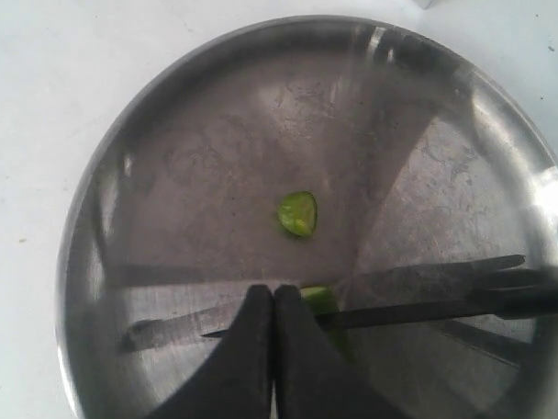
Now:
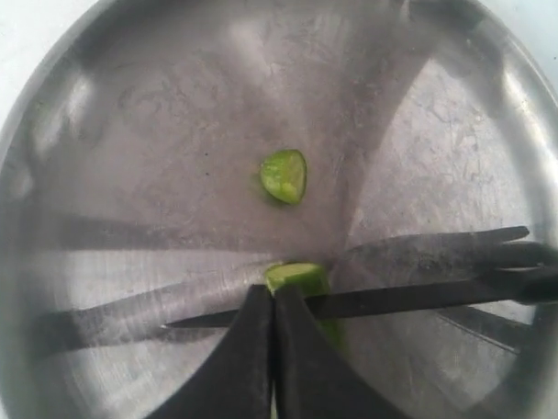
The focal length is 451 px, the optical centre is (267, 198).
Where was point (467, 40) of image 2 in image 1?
[455, 90]
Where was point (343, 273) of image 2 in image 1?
[353, 295]
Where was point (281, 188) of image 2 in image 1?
[294, 224]
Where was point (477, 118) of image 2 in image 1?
[469, 155]
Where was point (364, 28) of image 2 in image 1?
[364, 87]
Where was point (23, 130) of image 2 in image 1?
[92, 187]
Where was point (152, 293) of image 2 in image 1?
[192, 314]
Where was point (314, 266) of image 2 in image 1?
[325, 289]
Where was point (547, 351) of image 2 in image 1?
[547, 365]
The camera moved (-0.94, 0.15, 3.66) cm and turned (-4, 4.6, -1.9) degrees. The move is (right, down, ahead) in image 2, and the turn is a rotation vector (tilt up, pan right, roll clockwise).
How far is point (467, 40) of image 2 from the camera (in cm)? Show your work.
In image 1: (455, 90)
Lens distortion: small
With the camera's turn undone = (455, 90) rotated by (4, -4.6, 1.9) degrees = (421, 66)
Disparity in x = 421 − 467 = -46 px
Pixels from centre = 421 − 267 = 154 px
Depth = (focal length × move right − pixels from centre × move ahead) / disparity = (451 × (-0.94) − 154 × 3.66) / (-46) = (-423.94 − 563.64) / (-46) = -987.58 / (-46) = 21.5 cm
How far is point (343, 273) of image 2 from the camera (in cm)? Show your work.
In image 1: (353, 295)
Lens distortion: small
With the camera's turn undone = (353, 295) rotated by (4, -4.6, 1.9) degrees = (312, 264)
Disparity in x = 312 − 343 = -31 px
Pixels from centre = 312 − 267 = 45 px
Depth = (focal length × move right − pixels from centre × move ahead) / disparity = (451 × (-0.94) − 45 × 3.66) / (-31) = (-423.94 − 164.7) / (-31) = -588.64 / (-31) = 19.0 cm
